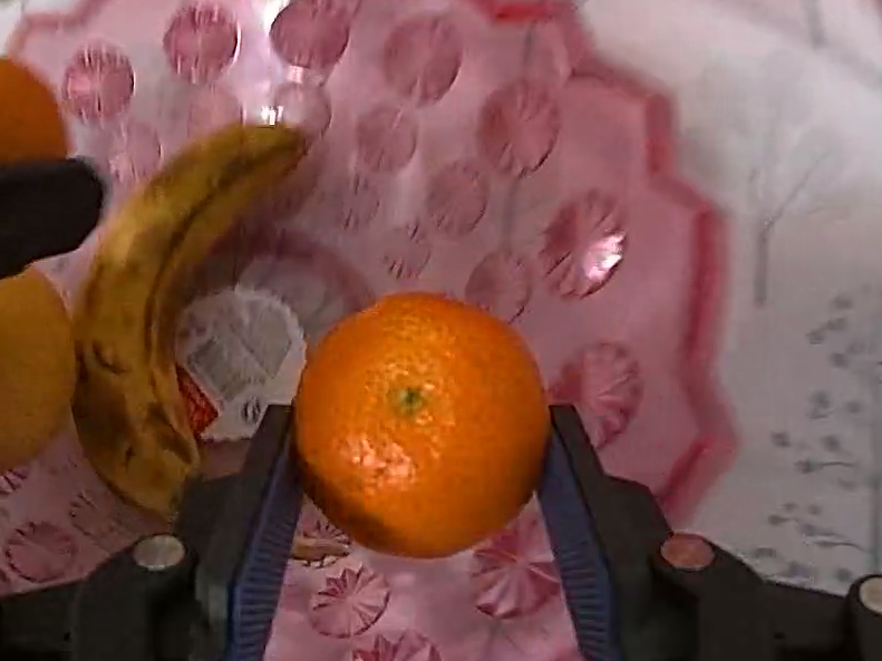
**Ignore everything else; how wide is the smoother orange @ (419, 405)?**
Roughly 4.1cm

